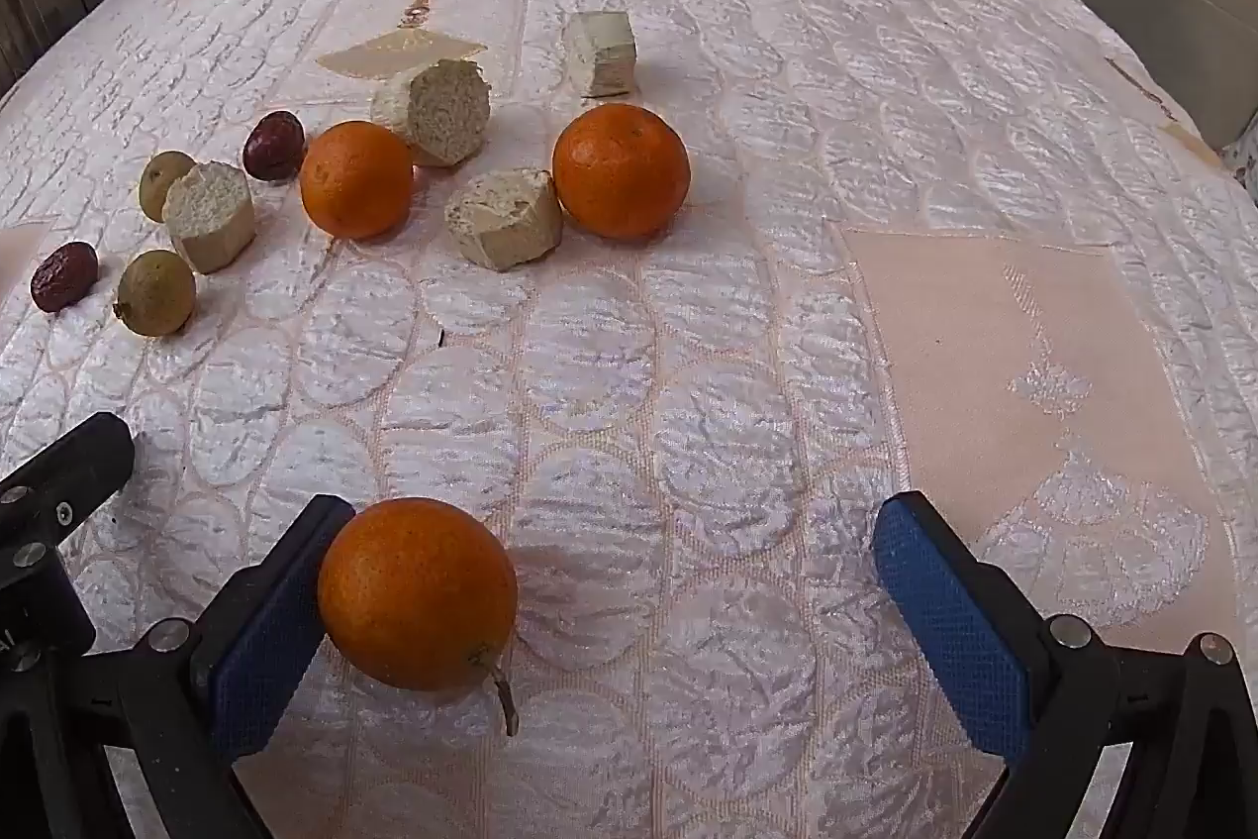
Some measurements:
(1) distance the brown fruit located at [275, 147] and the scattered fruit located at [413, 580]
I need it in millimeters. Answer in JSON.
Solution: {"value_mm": 152}
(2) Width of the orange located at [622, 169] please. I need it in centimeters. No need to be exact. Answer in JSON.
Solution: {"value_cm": 3}
